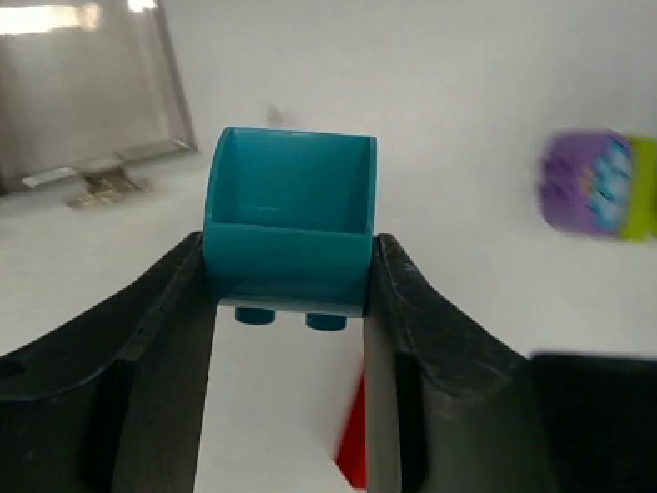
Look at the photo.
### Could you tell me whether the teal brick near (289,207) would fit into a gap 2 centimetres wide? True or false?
False.

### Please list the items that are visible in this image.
Teal block, black gripper fingers, purple and lime-green object, red object, metallic-looking panel.

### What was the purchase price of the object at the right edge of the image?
The purchase price cannot be determined from the photograph.

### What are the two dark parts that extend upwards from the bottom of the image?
They are the fingers of a gripper.

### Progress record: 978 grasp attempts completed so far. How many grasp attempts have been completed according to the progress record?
According to the progress record, 978 grasp attempts have been completed.

